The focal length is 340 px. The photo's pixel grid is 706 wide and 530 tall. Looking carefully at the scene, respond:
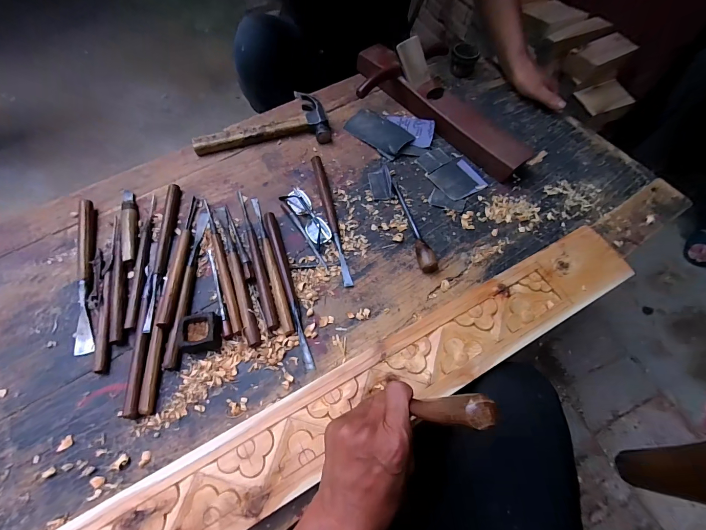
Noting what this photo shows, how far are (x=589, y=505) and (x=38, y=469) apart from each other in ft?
3.486

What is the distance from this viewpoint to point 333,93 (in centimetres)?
71.8

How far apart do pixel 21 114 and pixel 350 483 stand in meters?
1.839

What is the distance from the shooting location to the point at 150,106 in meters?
1.358

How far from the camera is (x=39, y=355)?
1.519ft

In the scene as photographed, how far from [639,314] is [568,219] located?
2.101ft

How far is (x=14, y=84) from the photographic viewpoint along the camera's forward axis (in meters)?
1.353

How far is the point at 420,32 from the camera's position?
66.35 inches

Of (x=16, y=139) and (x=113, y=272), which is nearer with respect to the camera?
(x=113, y=272)

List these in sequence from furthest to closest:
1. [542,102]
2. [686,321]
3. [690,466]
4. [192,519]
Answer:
[686,321], [542,102], [192,519], [690,466]

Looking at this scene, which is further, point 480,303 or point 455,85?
point 455,85

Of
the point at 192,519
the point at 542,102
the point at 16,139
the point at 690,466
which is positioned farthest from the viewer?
the point at 16,139

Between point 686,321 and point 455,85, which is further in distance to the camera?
point 686,321

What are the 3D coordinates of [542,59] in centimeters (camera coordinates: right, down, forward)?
(60.9, -66.2, 108.8)

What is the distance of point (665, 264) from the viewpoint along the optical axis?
1.041 metres

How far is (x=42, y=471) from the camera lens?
402mm

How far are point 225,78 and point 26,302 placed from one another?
1288mm

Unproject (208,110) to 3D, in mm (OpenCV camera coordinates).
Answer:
(-579, -622, 1361)

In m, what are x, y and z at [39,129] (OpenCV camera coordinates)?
(-1.217, -0.528, 1.315)

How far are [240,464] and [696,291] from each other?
1.339 m

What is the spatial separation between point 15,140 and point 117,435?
148.8 cm

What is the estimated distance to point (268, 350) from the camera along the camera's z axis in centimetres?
46.2

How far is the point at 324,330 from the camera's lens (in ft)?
1.566
